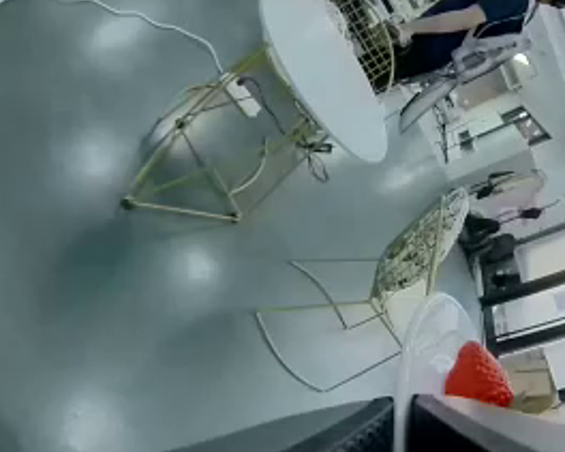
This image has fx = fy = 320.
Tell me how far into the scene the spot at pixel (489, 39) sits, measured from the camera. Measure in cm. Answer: ~120cm
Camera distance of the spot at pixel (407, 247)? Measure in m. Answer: ~0.89m
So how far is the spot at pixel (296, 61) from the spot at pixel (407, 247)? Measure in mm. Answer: ~584mm
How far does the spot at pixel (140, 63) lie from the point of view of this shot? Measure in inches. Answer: ~47in
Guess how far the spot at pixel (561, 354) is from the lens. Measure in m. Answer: ~2.38m
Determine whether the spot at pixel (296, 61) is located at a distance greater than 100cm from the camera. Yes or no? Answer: no
